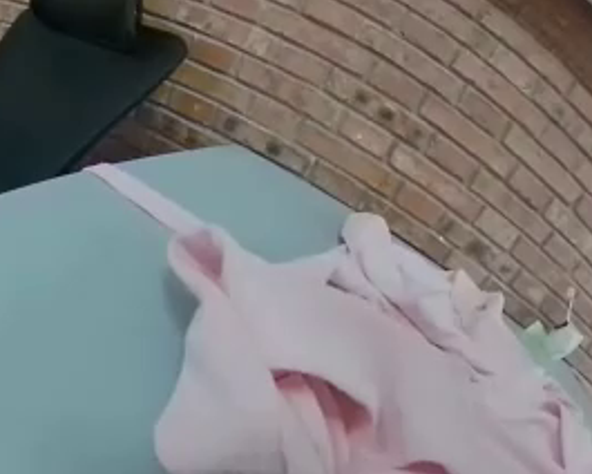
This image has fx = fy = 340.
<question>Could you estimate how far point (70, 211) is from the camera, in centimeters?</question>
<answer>22.9</answer>
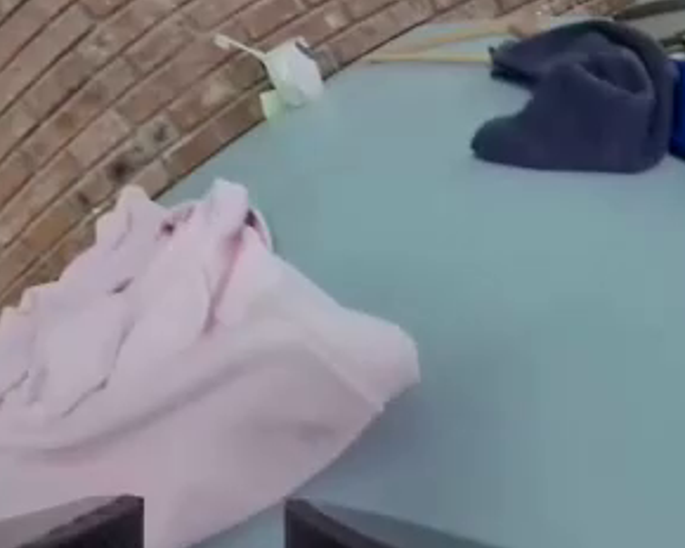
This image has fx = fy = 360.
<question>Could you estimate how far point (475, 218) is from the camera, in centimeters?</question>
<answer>21.0</answer>
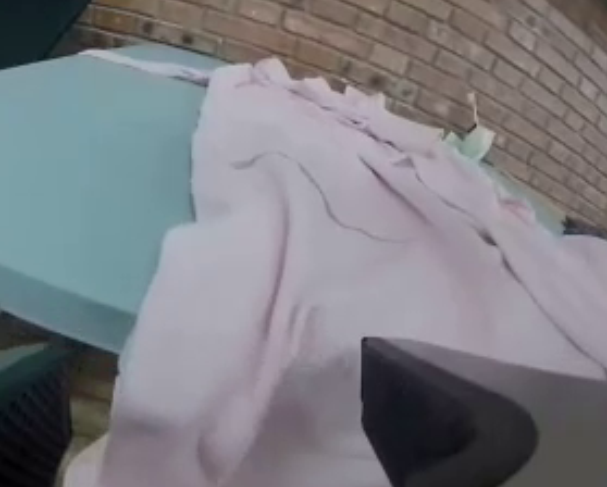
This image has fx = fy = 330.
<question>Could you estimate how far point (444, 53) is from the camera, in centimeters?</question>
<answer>80.4</answer>
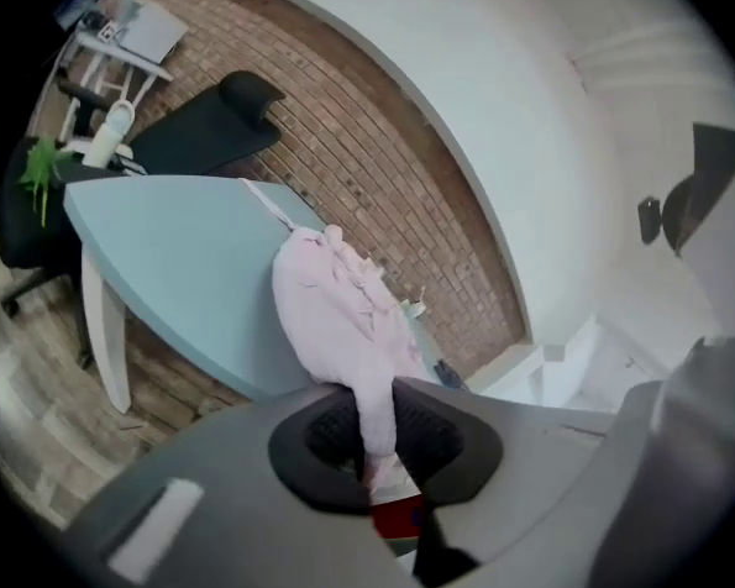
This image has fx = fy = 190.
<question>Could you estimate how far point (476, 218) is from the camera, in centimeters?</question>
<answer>88.8</answer>
